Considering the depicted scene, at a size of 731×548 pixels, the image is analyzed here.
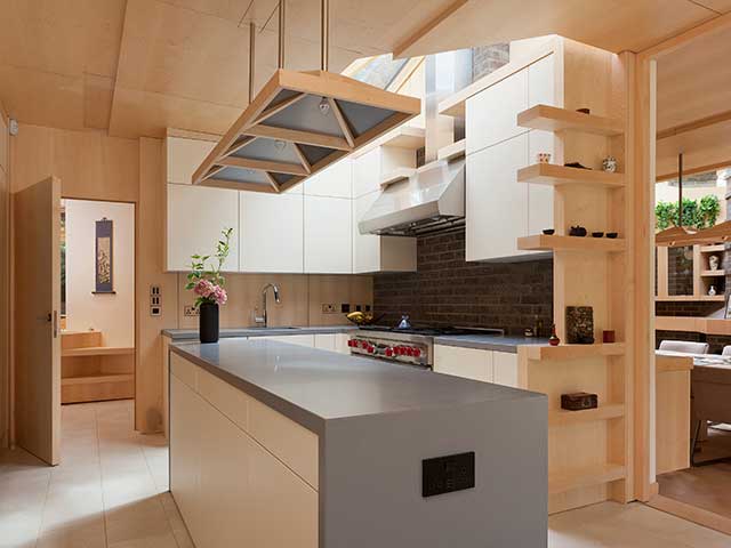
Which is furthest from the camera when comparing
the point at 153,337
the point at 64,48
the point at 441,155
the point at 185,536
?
the point at 153,337

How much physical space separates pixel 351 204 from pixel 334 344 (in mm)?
1394

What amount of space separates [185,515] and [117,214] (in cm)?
541

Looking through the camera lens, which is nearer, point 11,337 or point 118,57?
point 118,57

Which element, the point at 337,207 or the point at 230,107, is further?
the point at 337,207

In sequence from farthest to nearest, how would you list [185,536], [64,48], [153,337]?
[153,337]
[64,48]
[185,536]

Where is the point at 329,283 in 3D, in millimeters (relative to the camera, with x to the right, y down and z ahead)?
(-366, 99, 5723)

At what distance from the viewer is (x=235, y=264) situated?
4949 mm

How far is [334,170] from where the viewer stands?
5.39 m

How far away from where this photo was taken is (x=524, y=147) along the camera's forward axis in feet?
11.1

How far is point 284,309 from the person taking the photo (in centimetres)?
550

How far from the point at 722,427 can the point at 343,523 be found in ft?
17.3

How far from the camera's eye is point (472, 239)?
3.87 meters

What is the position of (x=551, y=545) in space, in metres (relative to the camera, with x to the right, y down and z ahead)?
(0.86, 1.26, 2.61)

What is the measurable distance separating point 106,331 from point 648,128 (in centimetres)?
649

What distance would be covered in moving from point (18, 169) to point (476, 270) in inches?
152

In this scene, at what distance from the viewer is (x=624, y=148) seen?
3.19 metres

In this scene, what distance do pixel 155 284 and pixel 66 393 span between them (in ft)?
7.86

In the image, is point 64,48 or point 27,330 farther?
point 27,330

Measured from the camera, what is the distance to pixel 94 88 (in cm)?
396

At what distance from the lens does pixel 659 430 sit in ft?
11.2

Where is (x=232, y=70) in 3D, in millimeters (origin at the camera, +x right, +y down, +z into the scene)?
(-866, -1327, 3660)

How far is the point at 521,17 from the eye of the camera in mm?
2768
